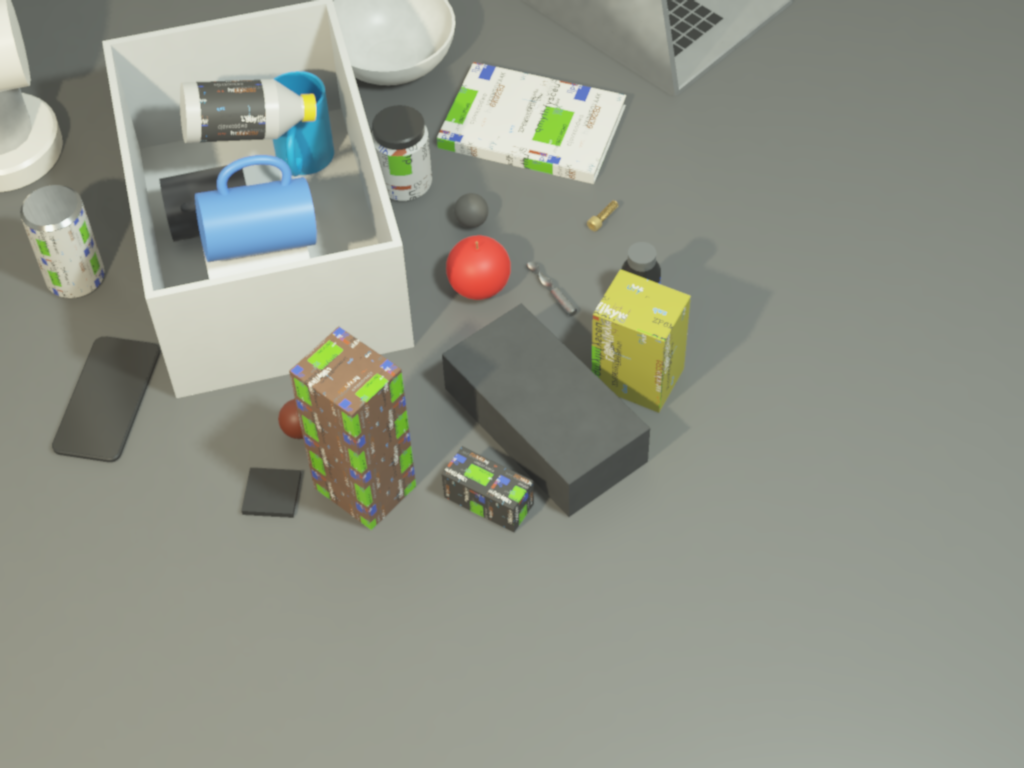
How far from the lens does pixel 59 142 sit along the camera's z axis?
2090 millimetres

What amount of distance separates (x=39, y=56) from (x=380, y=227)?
0.579 m

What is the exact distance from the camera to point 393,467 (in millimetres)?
1746

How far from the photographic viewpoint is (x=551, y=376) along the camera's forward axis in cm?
181.2

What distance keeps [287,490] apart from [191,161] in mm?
488

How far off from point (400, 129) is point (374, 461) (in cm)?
44.7

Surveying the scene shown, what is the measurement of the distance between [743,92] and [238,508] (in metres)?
0.806

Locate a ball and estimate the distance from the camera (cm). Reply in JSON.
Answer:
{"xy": [471, 210], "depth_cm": 198.5}

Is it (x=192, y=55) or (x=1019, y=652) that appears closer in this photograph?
(x=1019, y=652)

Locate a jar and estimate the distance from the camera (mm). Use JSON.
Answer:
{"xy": [402, 151], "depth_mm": 1974}

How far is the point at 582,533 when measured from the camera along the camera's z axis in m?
1.775

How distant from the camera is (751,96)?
83.74 inches

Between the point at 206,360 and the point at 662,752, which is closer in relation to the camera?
the point at 662,752

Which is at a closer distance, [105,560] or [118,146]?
[105,560]

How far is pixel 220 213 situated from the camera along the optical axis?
71.53 inches

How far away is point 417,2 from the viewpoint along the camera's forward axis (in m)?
2.187

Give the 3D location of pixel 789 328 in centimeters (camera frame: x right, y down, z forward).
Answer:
(30.2, -6.0, 192.0)

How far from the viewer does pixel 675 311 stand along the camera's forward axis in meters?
1.778

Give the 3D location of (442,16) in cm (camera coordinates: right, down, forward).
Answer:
(-8.5, -45.1, 216.7)
